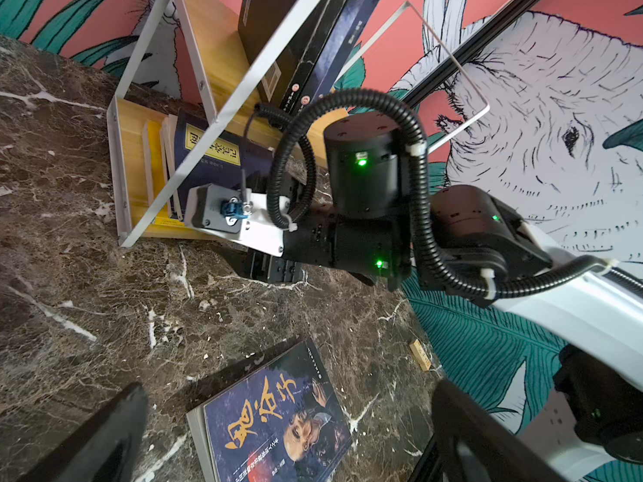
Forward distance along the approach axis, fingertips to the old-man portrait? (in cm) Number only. 16.0
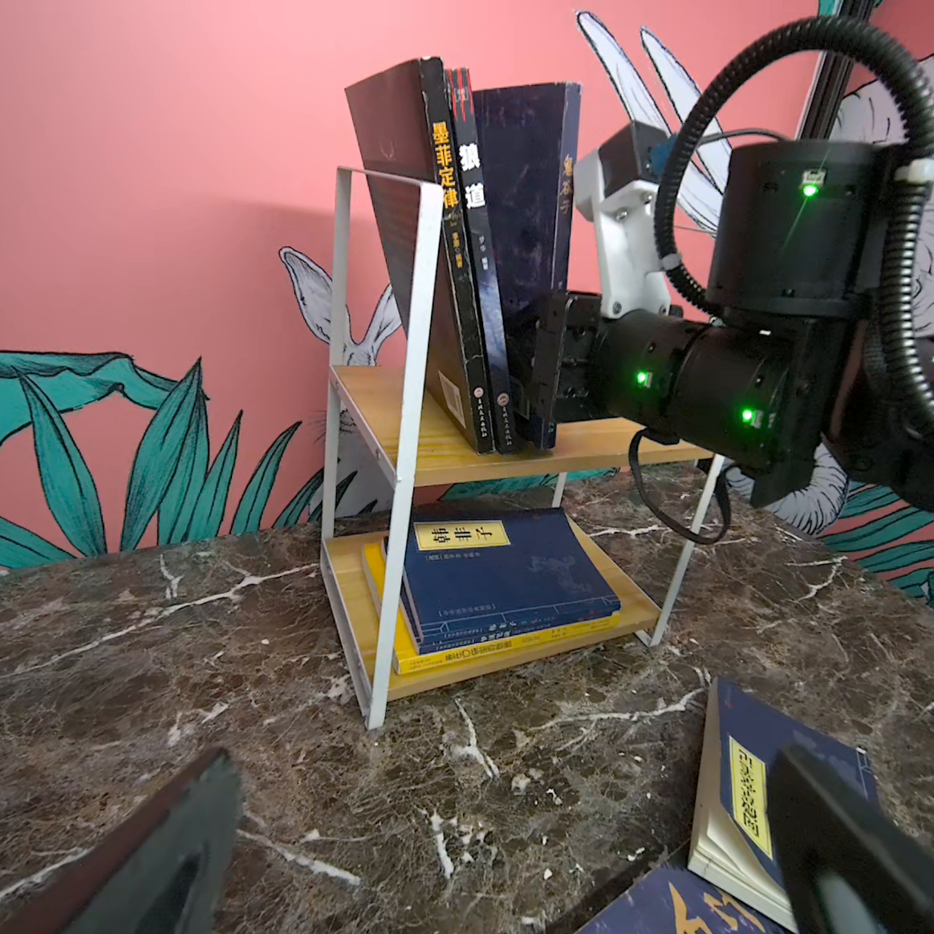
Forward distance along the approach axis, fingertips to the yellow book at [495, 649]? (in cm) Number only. 27.6
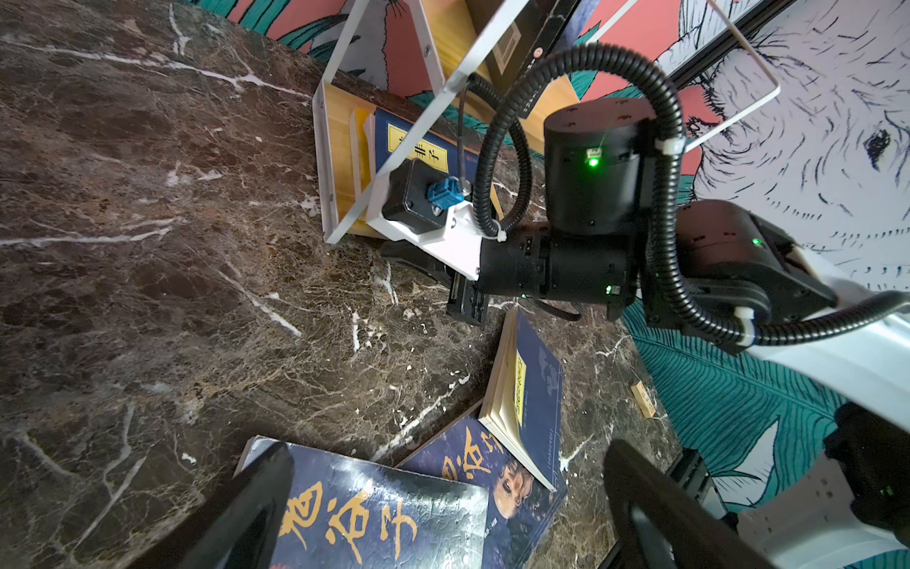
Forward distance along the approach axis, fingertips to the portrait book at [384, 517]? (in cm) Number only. 8.4
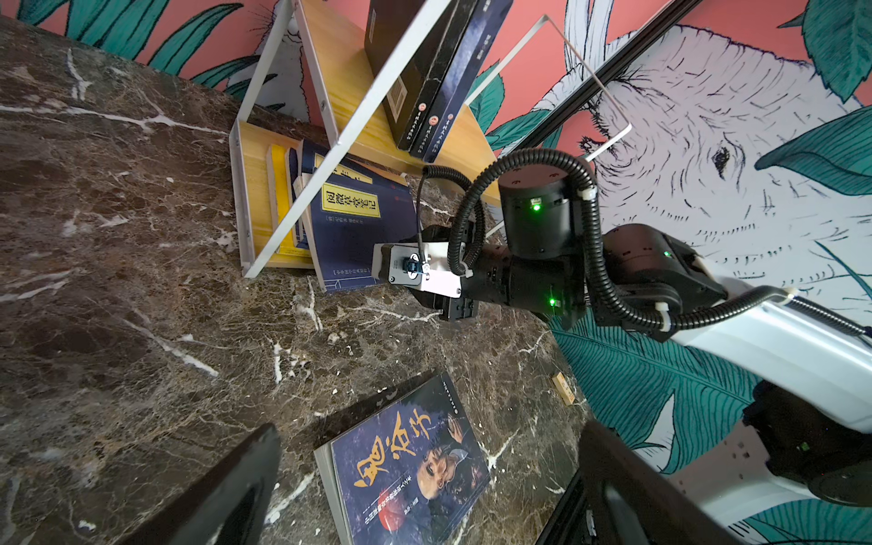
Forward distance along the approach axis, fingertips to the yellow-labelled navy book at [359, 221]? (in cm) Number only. 30.2
